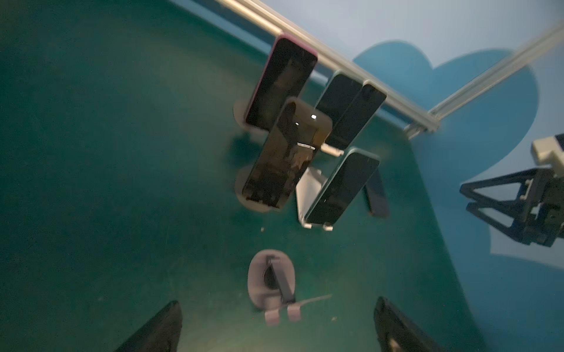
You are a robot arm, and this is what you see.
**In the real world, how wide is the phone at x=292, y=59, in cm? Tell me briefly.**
I'd put it at 7 cm.

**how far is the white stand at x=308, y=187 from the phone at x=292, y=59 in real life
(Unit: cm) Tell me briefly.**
About 21 cm apart.

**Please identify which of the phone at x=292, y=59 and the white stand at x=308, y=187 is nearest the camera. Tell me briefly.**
I'd say the phone.

